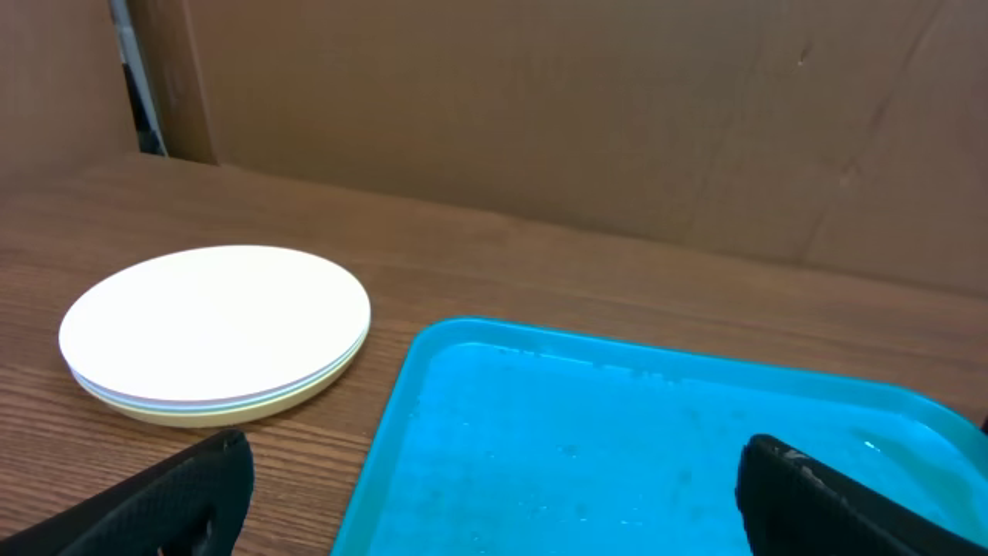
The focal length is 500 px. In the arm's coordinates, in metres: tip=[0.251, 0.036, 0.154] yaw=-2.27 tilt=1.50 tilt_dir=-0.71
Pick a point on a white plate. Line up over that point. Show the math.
White plate: pixel (218, 323)
Spot straight below the gripper: below the picture
Gap right in the picture ≈ -0.183 m
Gap up in the picture ≈ 0.234 m
Picture right, in the arm's axes = (cos(yaw), sin(yaw)) = (cos(-2.27), sin(-2.27)) = (-0.644, -0.765)
Picture up, in the arm's axes = (-sin(yaw), cos(yaw)) = (0.765, -0.644)
Move = gap right * picture right + gap up * picture up = -0.183 * (-0.644, -0.765) + 0.234 * (0.765, -0.644) = (0.297, -0.011) m
Goal = tip + move = (0.251, 0.036) + (0.297, -0.011) = (0.548, 0.025) m
Distance to move = sqrt(0.297^2 + (-0.011)^2) = 0.297 m
Lined up to begin with (within 0.02 m)? 0.297 >= 0.02, so no
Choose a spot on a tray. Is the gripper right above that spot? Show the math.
Tray: pixel (561, 439)
Spot straight below the gripper: below the picture
Gap right in the picture ≈ 0.065 m
Gap up in the picture ≈ 0.158 m
Picture right, in the arm's axes = (cos(yaw), sin(yaw)) = (cos(-2.27), sin(-2.27)) = (-0.644, -0.765)
Picture up, in the arm's axes = (-sin(yaw), cos(yaw)) = (0.765, -0.644)
Move = gap right * picture right + gap up * picture up = 0.065 * (-0.644, -0.765) + 0.158 * (0.765, -0.644) = (0.079, -0.151) m
Goal = tip + move = (0.251, 0.036) + (0.079, -0.151) = (0.330, -0.115) m
Distance to move = sqrt(0.079^2 + (-0.151)^2) = 0.170 m
Lined up (within 0.02 m)? 0.170 >= 0.02, so no
